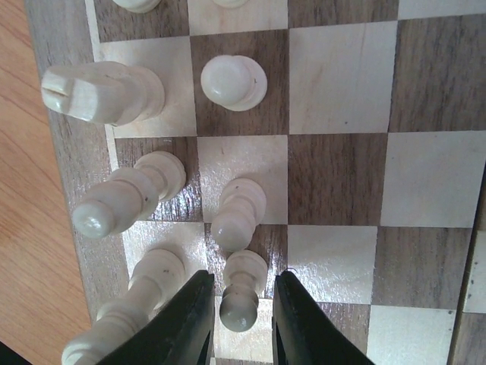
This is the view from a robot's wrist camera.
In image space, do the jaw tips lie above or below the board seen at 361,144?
below
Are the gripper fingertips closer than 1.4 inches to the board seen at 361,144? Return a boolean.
false
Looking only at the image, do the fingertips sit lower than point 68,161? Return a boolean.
true
